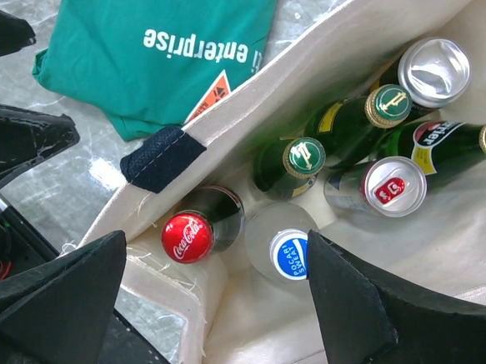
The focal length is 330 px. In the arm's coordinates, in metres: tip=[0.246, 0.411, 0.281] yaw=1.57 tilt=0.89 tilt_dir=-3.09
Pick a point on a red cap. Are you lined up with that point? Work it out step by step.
Red cap: at (187, 235)
Where the gripper would land if lowered straight down: (225, 226)
Offset right in the image ≈ -0.016 m
Offset up in the image ≈ -0.001 m
Image right, in the arm's axes = (cos(yaw), sin(yaw)) = (cos(1.57), sin(1.57)) = (0.001, 1.000)
Image up, in the arm's axes = (-sin(yaw), cos(yaw)) = (-1.000, 0.001)
Move = offset right * image right + offset up * image up = -0.016 * (0.001, 1.000) + (-0.001) * (-1.000, 0.001) = (0.001, -0.016) m
New position = tip + move = (0.246, 0.411) + (0.001, -0.016) = (0.247, 0.395) m
Length of the move = sqrt(0.001^2 + (-0.016)^2) = 0.016 m
Lined up (within 0.02 m)? 0.016 < 0.02, so yes
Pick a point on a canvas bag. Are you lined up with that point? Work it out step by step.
Canvas bag: at (253, 326)
Where the gripper would land if lowered straight down: (225, 226)
Offset right in the image ≈ 0.020 m
Offset up in the image ≈ -0.078 m
Image right, in the arm's axes = (cos(yaw), sin(yaw)) = (cos(1.57), sin(1.57)) = (0.001, 1.000)
Image up, in the arm's axes = (-sin(yaw), cos(yaw)) = (-1.000, 0.001)
Move = offset right * image right + offset up * image up = 0.020 * (0.001, 1.000) + (-0.078) * (-1.000, 0.001) = (0.078, 0.020) m
New position = tip + move = (0.246, 0.411) + (0.078, 0.020) = (0.324, 0.431) m
Length of the move = sqrt(0.078^2 + 0.020^2) = 0.081 m
Lined up (within 0.02 m)? 0.081 >= 0.02, so no
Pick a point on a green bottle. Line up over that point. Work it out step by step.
Green bottle: at (349, 127)
Where the gripper would land if lowered straight down: (225, 226)
Offset right in the image ≈ 0.099 m
Offset up in the image ≈ 0.080 m
Image right, in the arm's axes = (cos(yaw), sin(yaw)) = (cos(1.57), sin(1.57)) = (0.001, 1.000)
Image up, in the arm's axes = (-sin(yaw), cos(yaw)) = (-1.000, 0.001)
Move = offset right * image right + offset up * image up = 0.099 * (0.001, 1.000) + 0.080 * (-1.000, 0.001) = (-0.080, 0.099) m
New position = tip + move = (0.246, 0.411) + (-0.080, 0.099) = (0.166, 0.510) m
Length of the move = sqrt((-0.080)^2 + 0.099^2) = 0.127 m
Lined up already (within 0.02 m)? 0.127 >= 0.02, so no
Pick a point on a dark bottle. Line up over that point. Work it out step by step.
Dark bottle: at (446, 147)
Where the gripper would land if lowered straight down: (225, 226)
Offset right in the image ≈ 0.179 m
Offset up in the image ≈ 0.062 m
Image right, in the arm's axes = (cos(yaw), sin(yaw)) = (cos(1.57), sin(1.57)) = (0.001, 1.000)
Image up, in the arm's axes = (-sin(yaw), cos(yaw)) = (-1.000, 0.001)
Move = offset right * image right + offset up * image up = 0.179 * (0.001, 1.000) + 0.062 * (-1.000, 0.001) = (-0.062, 0.179) m
New position = tip + move = (0.246, 0.411) + (-0.062, 0.179) = (0.184, 0.590) m
Length of the move = sqrt((-0.062)^2 + 0.179^2) = 0.189 m
Lined up already (within 0.02 m)? 0.189 >= 0.02, so no
